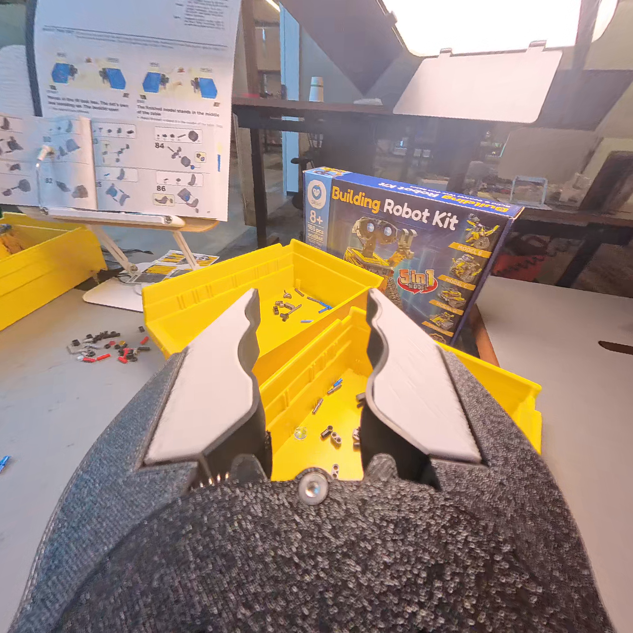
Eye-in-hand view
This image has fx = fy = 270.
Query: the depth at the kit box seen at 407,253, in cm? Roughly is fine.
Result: It's roughly 39 centimetres from the lens.
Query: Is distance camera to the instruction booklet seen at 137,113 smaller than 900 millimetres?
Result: Yes
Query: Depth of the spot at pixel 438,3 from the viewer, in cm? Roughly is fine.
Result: It's 29 centimetres away.
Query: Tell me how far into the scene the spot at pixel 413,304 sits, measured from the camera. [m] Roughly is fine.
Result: I'd say 0.42 metres.
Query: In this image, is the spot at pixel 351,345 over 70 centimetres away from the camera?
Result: No
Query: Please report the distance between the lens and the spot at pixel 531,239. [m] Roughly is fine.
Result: Close to 1.62 metres.
